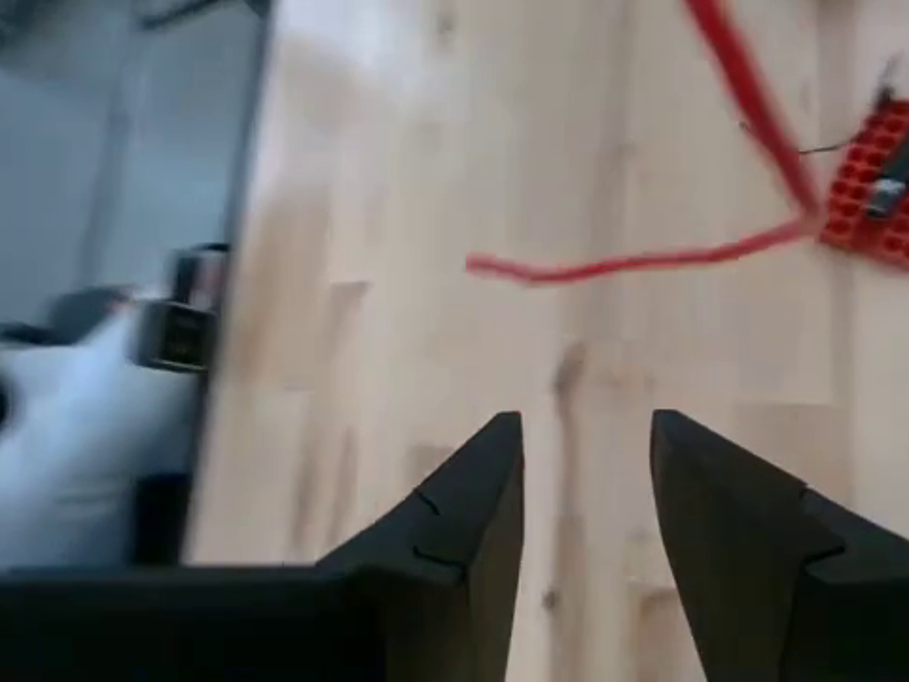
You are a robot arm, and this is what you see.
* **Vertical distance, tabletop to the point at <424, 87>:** 0.0 inches
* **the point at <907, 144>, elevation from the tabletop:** 0.8 inches
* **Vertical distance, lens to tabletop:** 11.4 inches
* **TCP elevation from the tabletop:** 7.3 inches
